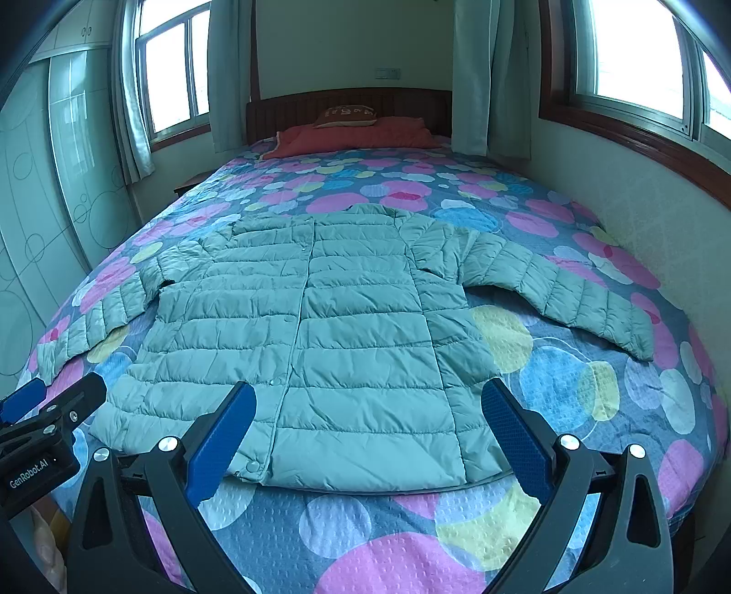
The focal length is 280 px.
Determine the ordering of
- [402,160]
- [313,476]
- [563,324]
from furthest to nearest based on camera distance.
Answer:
1. [402,160]
2. [563,324]
3. [313,476]

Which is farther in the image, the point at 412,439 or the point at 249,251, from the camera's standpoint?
the point at 249,251

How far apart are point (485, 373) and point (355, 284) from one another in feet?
0.66

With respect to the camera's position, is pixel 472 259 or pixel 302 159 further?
pixel 302 159

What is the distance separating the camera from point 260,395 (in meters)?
0.24

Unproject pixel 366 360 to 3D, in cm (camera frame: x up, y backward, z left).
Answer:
(-5.4, -28.2, 0.4)

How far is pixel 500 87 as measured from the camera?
72.4 cm

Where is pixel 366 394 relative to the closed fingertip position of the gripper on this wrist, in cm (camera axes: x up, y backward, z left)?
(-4.3, -11.9, 0.5)

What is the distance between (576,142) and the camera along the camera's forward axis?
59.9cm

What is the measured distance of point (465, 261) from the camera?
1.387ft

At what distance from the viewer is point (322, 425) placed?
0.717 ft

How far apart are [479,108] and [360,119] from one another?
779 mm

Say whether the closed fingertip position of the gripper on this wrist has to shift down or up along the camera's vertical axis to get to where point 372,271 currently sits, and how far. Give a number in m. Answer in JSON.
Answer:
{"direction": "up", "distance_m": 0.088}

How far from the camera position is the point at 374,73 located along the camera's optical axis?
1.43m

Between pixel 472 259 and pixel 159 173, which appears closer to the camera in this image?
pixel 472 259

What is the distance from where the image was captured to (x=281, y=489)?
0.18 meters

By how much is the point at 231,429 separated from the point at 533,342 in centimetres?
34.0

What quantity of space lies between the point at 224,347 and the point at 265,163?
1.25 meters

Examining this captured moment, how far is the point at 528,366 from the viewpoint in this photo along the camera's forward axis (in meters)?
0.29

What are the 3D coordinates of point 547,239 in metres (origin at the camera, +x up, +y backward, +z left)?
(0.146, -0.503, -0.379)

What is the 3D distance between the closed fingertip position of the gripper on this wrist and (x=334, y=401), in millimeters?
125

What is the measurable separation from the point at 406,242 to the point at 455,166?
0.73 meters

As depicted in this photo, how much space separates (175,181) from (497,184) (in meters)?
2.35

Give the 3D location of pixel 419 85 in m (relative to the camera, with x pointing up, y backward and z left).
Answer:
(1.543, -1.484, -0.342)

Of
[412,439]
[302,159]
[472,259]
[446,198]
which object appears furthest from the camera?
[302,159]

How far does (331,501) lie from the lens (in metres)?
0.18

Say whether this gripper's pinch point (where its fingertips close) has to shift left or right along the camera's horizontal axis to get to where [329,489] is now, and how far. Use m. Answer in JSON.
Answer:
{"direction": "left", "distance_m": 0.032}
